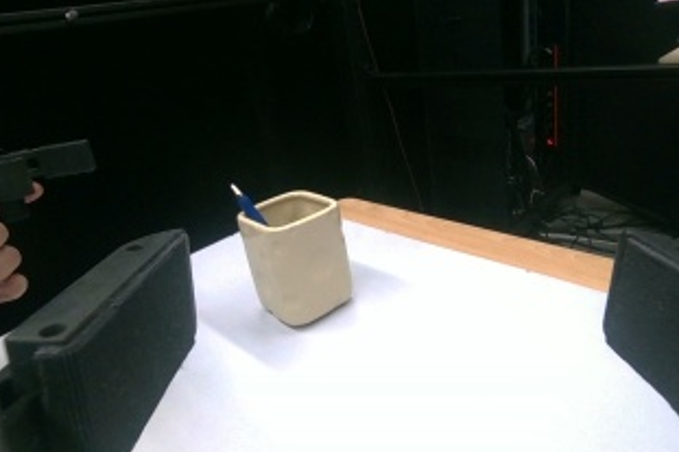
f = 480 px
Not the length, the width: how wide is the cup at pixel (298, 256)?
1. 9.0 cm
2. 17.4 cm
1. 9.0 cm
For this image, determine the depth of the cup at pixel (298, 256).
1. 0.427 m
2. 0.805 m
1. 0.427 m
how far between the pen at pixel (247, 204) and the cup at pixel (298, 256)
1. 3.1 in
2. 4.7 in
1. 3.1 in
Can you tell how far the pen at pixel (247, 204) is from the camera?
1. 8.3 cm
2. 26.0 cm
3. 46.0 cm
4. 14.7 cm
3. 46.0 cm
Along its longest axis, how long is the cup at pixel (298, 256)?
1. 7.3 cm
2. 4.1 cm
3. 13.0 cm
3. 13.0 cm
